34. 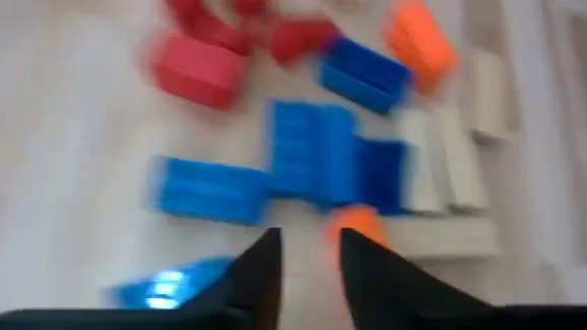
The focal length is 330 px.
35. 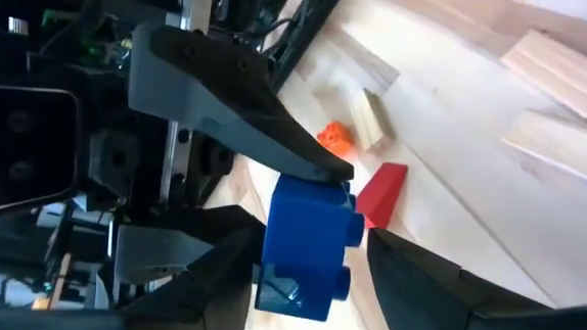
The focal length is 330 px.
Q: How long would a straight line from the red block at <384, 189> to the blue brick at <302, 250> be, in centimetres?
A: It comes to 21.2 cm.
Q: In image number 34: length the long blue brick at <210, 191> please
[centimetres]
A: About 6.5 cm.
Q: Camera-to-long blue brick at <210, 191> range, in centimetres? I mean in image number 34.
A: It's about 19.2 cm away.
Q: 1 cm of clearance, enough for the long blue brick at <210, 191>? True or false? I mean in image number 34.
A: False
